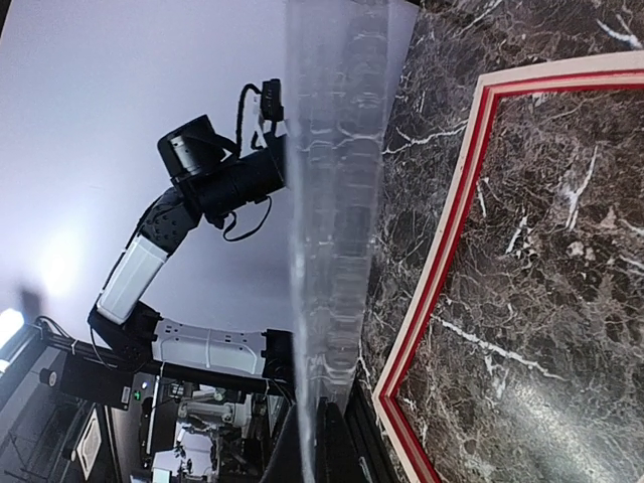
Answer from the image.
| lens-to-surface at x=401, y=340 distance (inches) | 16.0 |
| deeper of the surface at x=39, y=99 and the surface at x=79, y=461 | surface at x=79, y=461 |
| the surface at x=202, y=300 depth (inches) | 29.7 |
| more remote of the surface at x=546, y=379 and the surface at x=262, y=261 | surface at x=262, y=261 |
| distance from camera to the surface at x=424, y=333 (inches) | 15.4 |
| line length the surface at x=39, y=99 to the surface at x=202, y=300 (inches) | 24.0 |
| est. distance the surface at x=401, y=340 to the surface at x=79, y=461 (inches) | 210.8 |
